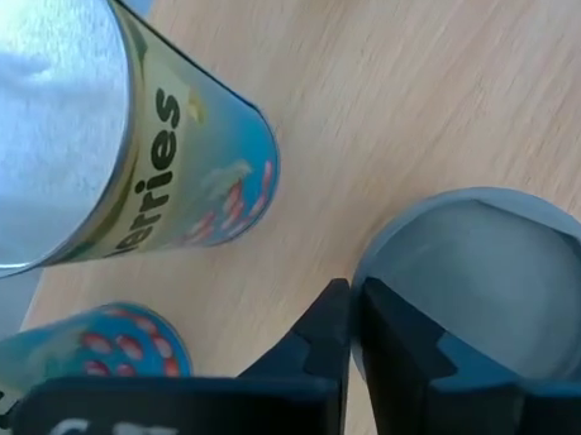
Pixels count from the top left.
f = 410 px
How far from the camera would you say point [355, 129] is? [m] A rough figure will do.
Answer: approximately 0.16 meters
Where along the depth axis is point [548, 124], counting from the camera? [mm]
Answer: approximately 146 millimeters
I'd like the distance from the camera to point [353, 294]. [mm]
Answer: approximately 99 millimeters
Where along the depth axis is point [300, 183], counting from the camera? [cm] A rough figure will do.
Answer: approximately 17 centimeters
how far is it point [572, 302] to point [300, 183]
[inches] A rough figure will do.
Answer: approximately 4 inches
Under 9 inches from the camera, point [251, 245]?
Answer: yes
